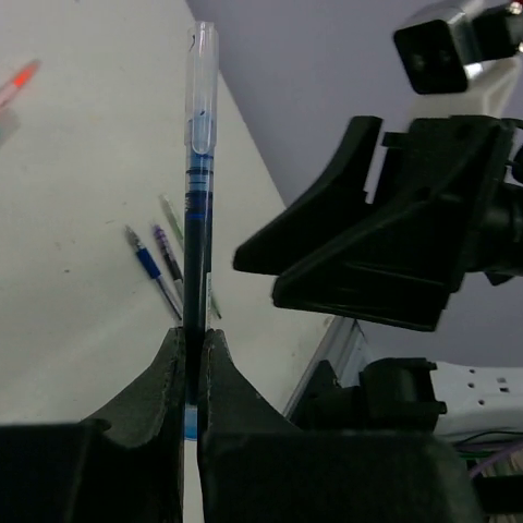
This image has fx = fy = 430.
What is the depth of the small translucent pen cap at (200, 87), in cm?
14.8
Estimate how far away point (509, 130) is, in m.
0.18
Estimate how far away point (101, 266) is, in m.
0.35
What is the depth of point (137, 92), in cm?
48.5
